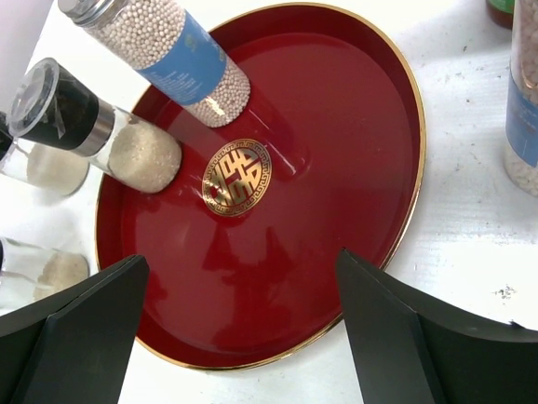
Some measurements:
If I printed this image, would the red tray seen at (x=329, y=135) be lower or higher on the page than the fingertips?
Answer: Higher
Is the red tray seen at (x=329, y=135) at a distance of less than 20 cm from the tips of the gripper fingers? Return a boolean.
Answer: True
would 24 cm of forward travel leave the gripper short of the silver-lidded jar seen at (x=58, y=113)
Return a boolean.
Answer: False
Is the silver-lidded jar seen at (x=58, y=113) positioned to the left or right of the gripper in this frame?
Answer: Left
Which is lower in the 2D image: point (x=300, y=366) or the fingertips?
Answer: Point (x=300, y=366)
